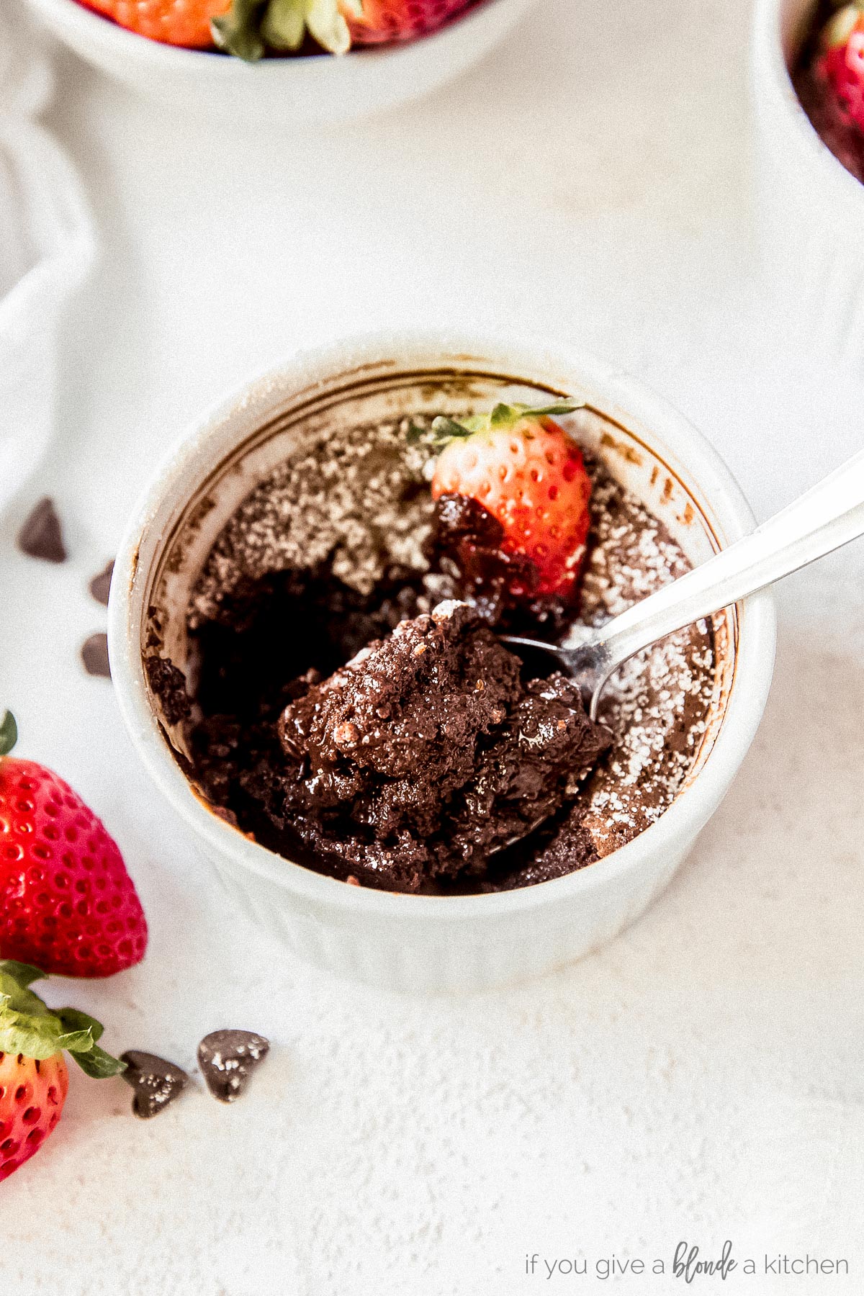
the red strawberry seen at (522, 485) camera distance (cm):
29.9
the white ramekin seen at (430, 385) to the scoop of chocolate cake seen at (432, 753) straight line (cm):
5.6
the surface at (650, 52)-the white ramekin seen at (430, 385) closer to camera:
white ramekin seen at (430, 385)
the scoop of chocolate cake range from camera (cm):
28.5
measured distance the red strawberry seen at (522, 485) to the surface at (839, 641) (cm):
6.3
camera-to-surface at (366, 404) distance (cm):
31.0
